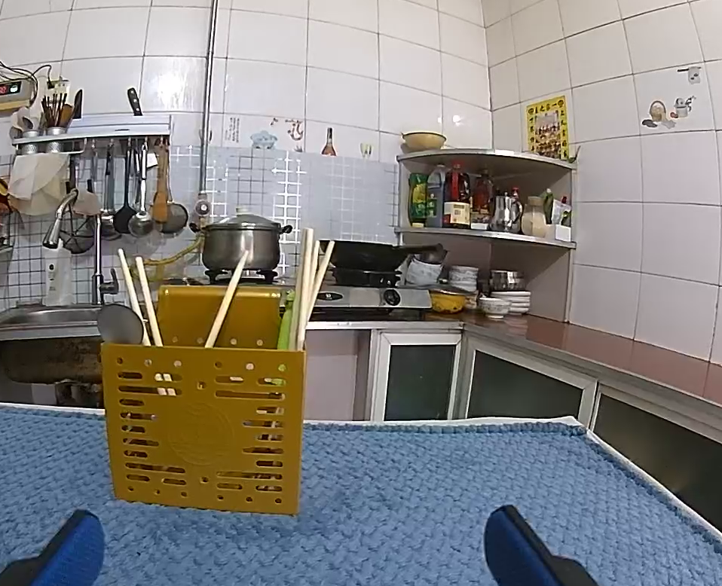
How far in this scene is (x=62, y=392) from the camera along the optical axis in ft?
4.838

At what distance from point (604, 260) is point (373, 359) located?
3.258 feet

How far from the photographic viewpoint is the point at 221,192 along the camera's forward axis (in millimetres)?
1687

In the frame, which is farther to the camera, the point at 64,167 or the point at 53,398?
the point at 53,398

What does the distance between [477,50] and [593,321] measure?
1.470m

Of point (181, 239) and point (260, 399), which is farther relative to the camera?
point (181, 239)

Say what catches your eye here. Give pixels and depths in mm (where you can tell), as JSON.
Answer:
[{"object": "blue towel", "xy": [365, 521], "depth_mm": 323}, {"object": "counter", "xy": [631, 363]}, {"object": "spoon", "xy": [120, 324], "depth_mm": 312}, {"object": "yellow perforated utensil holder", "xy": [204, 424], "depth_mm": 310}]

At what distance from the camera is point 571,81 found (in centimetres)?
169.4

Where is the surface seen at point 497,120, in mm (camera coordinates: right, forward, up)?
(698, 2163, 883)

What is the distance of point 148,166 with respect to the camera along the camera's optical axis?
1.529 meters

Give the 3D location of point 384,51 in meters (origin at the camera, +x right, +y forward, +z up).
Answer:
(0.144, 1.934, 1.117)

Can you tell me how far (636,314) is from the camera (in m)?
1.459

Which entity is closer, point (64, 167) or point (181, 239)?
point (64, 167)

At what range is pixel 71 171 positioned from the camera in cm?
142.0

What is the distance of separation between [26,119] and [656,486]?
76.17 inches

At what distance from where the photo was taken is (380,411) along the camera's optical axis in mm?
1386

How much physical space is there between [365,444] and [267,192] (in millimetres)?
1454

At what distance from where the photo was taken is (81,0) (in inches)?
54.08
